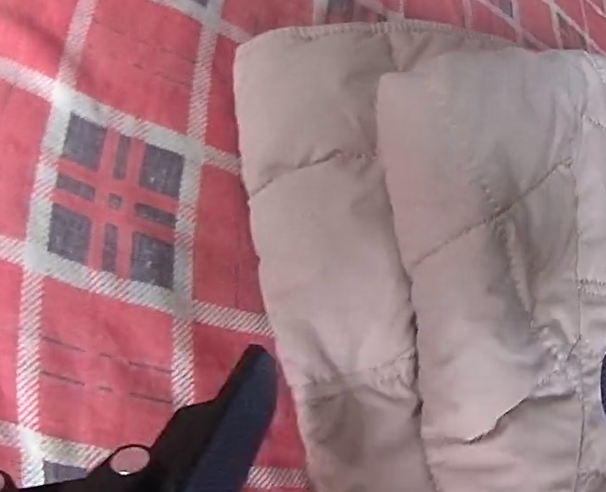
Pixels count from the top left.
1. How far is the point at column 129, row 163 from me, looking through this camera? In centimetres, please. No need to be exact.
Roughly 17 cm
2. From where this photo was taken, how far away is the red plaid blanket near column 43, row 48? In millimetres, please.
Roughly 157 mm
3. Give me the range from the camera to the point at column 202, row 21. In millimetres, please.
Roughly 190 mm
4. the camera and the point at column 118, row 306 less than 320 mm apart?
Yes
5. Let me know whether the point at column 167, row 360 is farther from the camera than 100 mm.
Yes
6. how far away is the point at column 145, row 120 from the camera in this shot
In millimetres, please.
Roughly 174 mm
